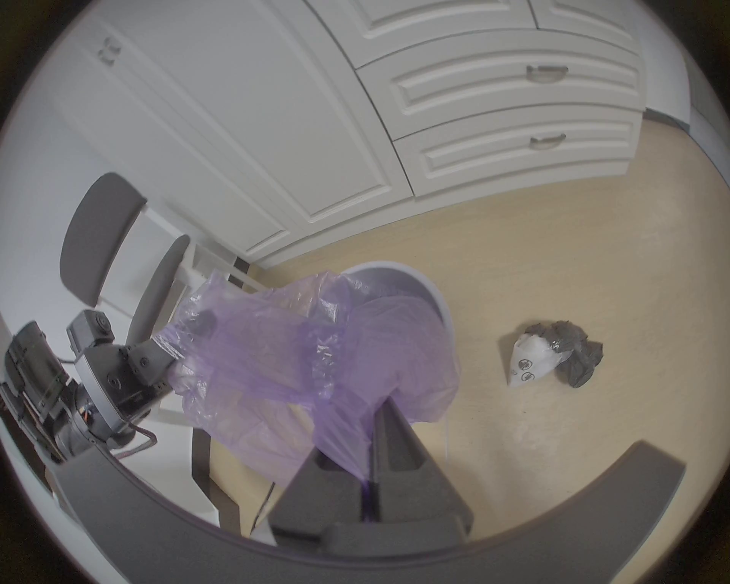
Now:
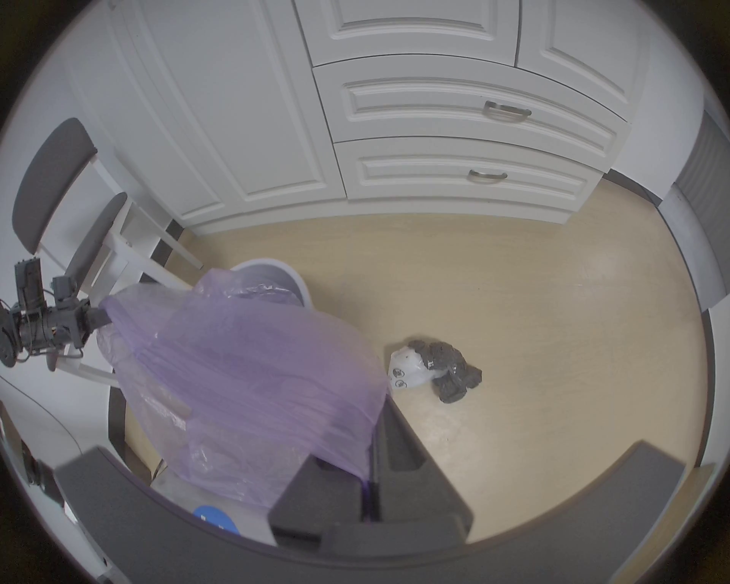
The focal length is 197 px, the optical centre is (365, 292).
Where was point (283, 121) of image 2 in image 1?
[337, 131]
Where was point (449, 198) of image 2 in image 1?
[516, 172]
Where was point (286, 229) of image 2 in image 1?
[356, 243]
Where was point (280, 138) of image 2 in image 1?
[337, 149]
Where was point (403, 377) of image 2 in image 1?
[530, 368]
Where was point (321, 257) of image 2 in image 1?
[402, 261]
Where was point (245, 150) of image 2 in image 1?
[302, 171]
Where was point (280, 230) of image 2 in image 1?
[349, 245]
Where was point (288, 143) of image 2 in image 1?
[346, 152]
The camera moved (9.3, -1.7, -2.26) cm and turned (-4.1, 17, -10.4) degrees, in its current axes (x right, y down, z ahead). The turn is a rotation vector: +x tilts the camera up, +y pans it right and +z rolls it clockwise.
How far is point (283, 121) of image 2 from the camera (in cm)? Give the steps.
Match in image 1: (337, 131)
Lens distortion: too large to triangulate
Estimated depth ≈ 35.1 cm
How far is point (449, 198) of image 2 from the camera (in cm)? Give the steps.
Match in image 1: (516, 172)
Lens distortion: too large to triangulate
Estimated depth ≈ 53.7 cm
